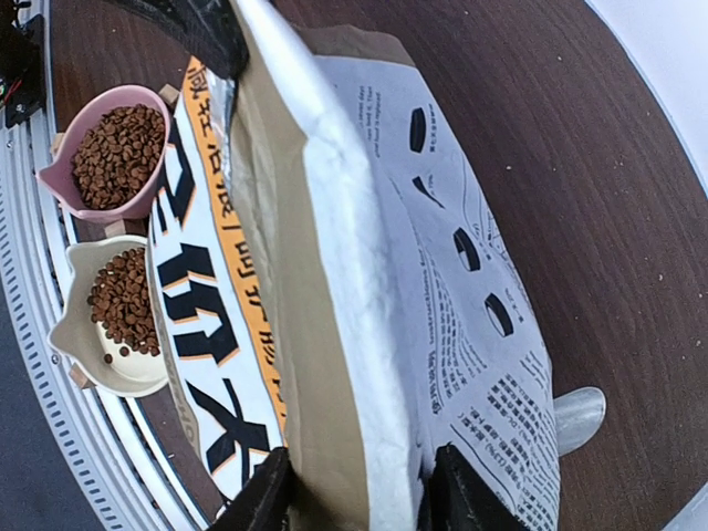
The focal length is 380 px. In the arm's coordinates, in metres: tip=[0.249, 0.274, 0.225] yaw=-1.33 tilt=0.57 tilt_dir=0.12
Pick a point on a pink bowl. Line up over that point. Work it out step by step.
Pink bowl: at (55, 176)
Going straight down, the gripper lands at: (365, 464)
Gap right in the picture: about -0.260 m
Gap up in the picture: about 0.159 m
Picture right, in the arm's axes = (cos(yaw), sin(yaw)) = (cos(-1.33), sin(-1.33)) = (0.238, -0.971)
Picture up, in the arm's axes = (-sin(yaw), cos(yaw)) = (0.971, 0.238)
Move = gap right * picture right + gap up * picture up = -0.260 * (0.238, -0.971) + 0.159 * (0.971, 0.238) = (0.093, 0.290) m
Goal = tip + move = (0.249, 0.274) + (0.093, 0.290) = (0.342, 0.564) m
Distance to move = sqrt(0.093^2 + 0.290^2) = 0.305 m
Already lined up (within 0.02 m)? 0.305 >= 0.02, so no
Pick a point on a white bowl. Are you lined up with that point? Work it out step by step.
White bowl: at (138, 375)
Going straight down, the gripper lands at: (365, 464)
Gap right in the picture: about -0.175 m
Gap up in the picture: about -0.009 m, after correcting for the viewing angle (in raw pixels, the point is above the landing spot)
Picture right, in the arm's axes = (cos(yaw), sin(yaw)) = (cos(-1.33), sin(-1.33)) = (0.238, -0.971)
Picture up, in the arm's axes = (-sin(yaw), cos(yaw)) = (0.971, 0.238)
Move = gap right * picture right + gap up * picture up = -0.175 * (0.238, -0.971) + (-0.009) * (0.971, 0.238) = (-0.050, 0.168) m
Goal = tip + move = (0.249, 0.274) + (-0.050, 0.168) = (0.199, 0.442) m
Distance to move = sqrt((-0.050)^2 + 0.168^2) = 0.175 m
Lined up (within 0.02 m)? 0.175 >= 0.02, so no
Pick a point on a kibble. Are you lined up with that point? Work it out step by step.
Kibble: at (116, 157)
Going straight down, the gripper lands at: (365, 464)
Gap right in the picture: about -0.193 m
Gap up in the picture: about 0.170 m
Picture right, in the arm's axes = (cos(yaw), sin(yaw)) = (cos(-1.33), sin(-1.33)) = (0.238, -0.971)
Picture up, in the arm's axes = (-sin(yaw), cos(yaw)) = (0.971, 0.238)
Move = gap right * picture right + gap up * picture up = -0.193 * (0.238, -0.971) + 0.170 * (0.971, 0.238) = (0.119, 0.228) m
Goal = tip + move = (0.249, 0.274) + (0.119, 0.228) = (0.368, 0.502) m
Distance to move = sqrt(0.119^2 + 0.228^2) = 0.257 m
Lined up (within 0.02 m)? 0.257 >= 0.02, so no
